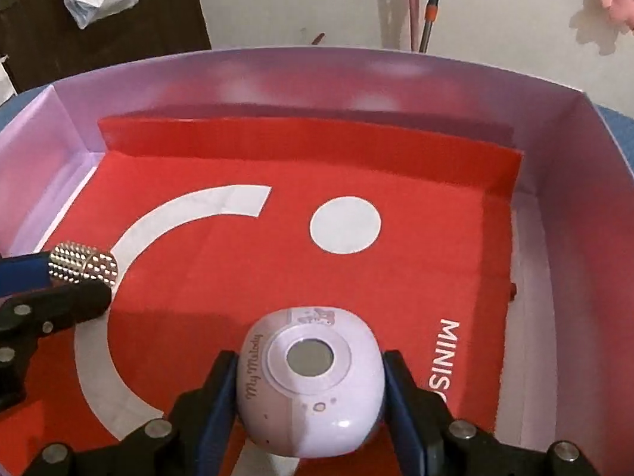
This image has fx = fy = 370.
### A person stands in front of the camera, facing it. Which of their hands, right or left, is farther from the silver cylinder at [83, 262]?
Left.

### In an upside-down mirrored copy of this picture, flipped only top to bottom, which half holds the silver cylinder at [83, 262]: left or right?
Left.

